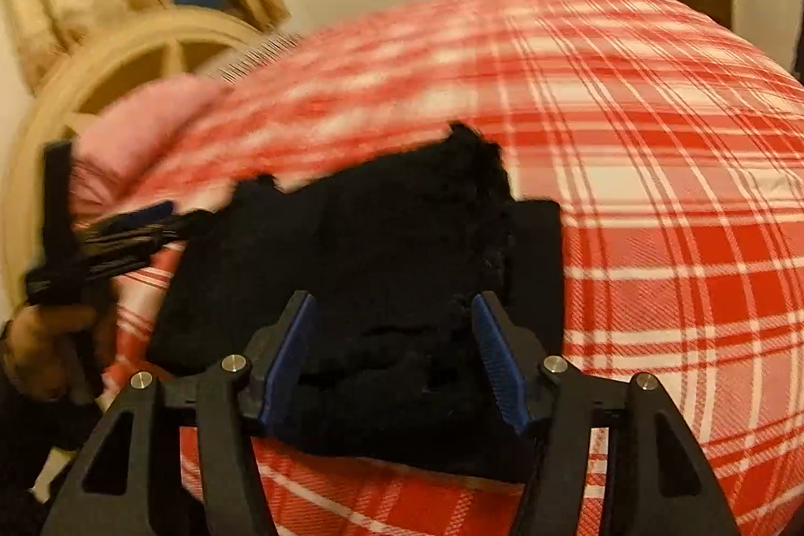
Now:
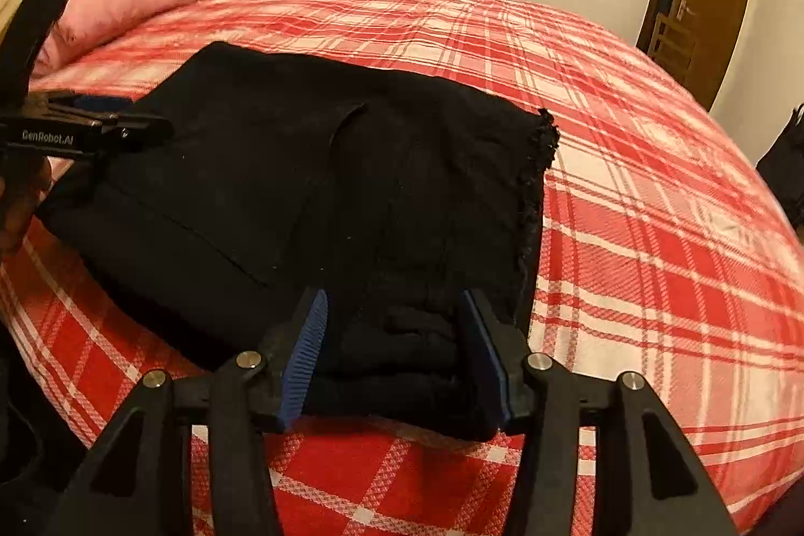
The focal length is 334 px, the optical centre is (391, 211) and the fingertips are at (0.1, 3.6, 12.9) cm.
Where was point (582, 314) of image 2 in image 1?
[616, 358]
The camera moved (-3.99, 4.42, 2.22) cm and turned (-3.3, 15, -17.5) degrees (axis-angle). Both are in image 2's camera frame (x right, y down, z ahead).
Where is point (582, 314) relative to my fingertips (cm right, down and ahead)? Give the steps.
Same point in image 1: (616, 358)
Lens distortion: too large to triangulate
Depth ≈ 13.7 cm
Right of the camera ≈ 9.3 cm
Down from the camera ≈ 5.0 cm
Offset = (right, down, depth) - fingertips = (9.3, 5.0, 13.7) - (0.1, 3.6, 12.9) = (9.2, 1.4, 0.8) cm
Between the fingers? no
